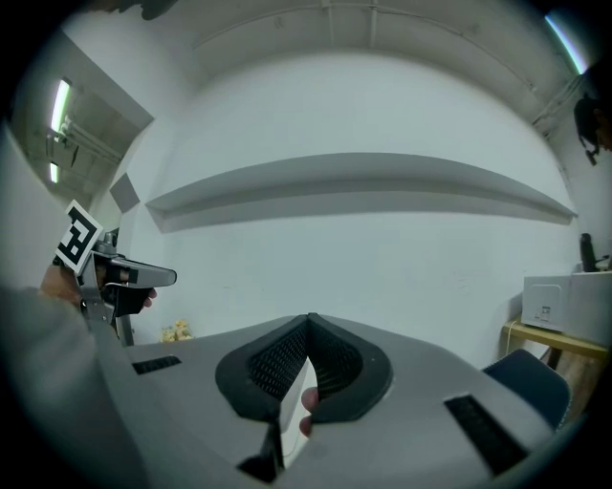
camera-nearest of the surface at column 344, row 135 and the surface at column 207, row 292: The surface at column 344, row 135
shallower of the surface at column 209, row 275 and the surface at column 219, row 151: The surface at column 219, row 151
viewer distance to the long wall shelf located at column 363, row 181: 55.0 cm
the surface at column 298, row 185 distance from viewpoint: 58.7 cm
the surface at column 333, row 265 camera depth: 51.5 cm
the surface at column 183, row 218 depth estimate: 66.8 cm
